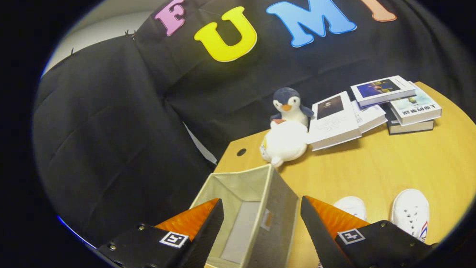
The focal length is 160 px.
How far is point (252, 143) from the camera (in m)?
0.81
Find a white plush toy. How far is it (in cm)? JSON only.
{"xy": [285, 140], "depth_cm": 48.8}
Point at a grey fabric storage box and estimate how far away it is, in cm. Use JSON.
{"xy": [251, 248], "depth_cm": 17.3}
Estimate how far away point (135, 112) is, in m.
0.73
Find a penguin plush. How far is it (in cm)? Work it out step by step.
Position in the image: (296, 112)
Edge pixels: (273, 102), (310, 109)
Size in pixels = sqrt((310 - 273)^2 + (109 - 102)^2) = 38 px
True size ≈ 14.2 cm
Distance = focal length * true size / size in pixels = 160 * 14.2 / 38 = 59.8 cm
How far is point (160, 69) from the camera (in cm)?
81.2
